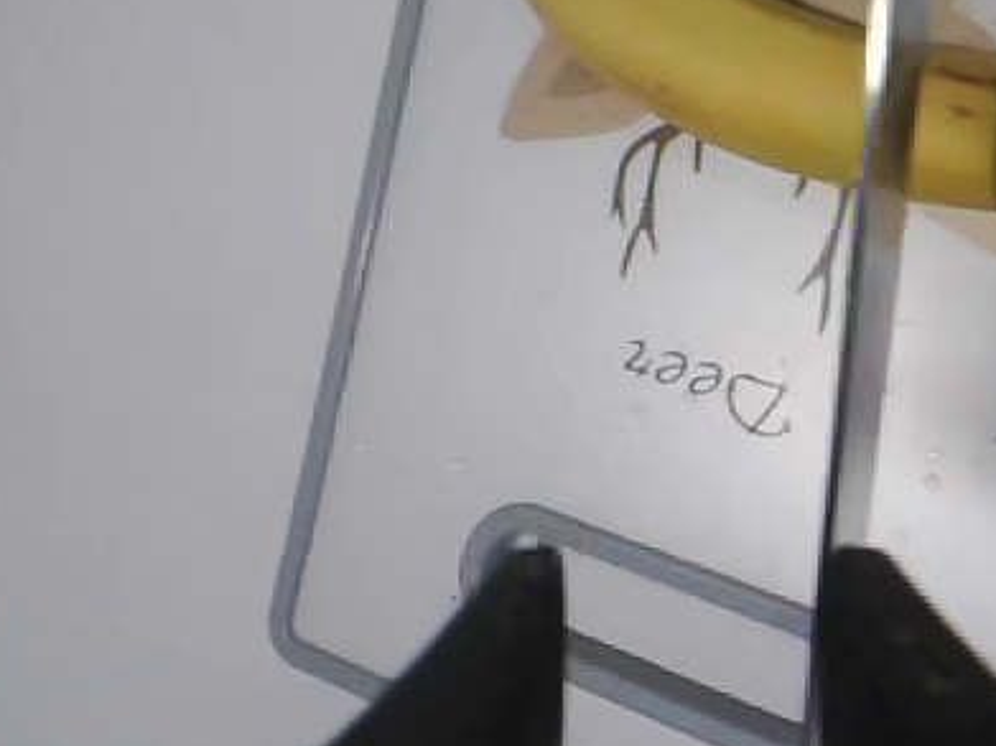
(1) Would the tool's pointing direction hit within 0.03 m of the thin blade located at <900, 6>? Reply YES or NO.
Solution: NO.
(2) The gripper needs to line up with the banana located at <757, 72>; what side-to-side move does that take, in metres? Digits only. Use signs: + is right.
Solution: +0.016
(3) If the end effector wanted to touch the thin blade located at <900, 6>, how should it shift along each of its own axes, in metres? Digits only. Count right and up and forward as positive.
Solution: (+0.050, +0.037, +0.193)
